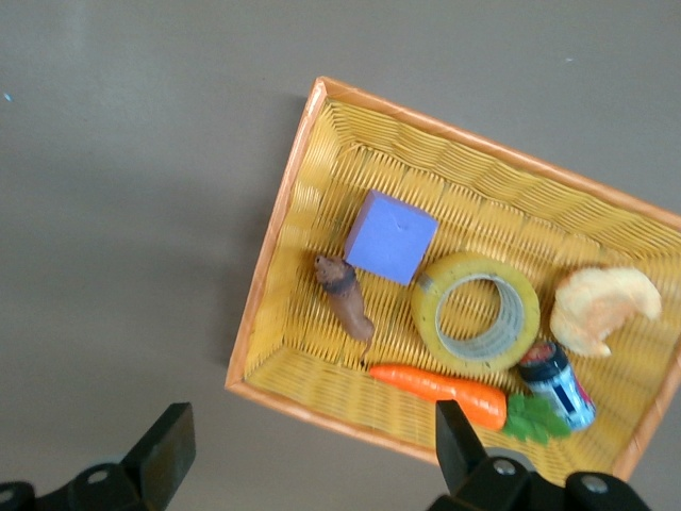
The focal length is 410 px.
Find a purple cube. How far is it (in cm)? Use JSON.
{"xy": [391, 233], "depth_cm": 34.8}
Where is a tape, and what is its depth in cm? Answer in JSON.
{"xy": [500, 346], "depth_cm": 39.0}
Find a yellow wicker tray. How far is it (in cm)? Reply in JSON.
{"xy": [502, 204], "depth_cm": 40.5}
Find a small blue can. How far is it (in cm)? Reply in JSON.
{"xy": [547, 373], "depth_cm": 39.2}
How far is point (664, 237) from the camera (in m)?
0.367
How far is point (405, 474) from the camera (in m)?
0.454
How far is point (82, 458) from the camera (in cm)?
44.8
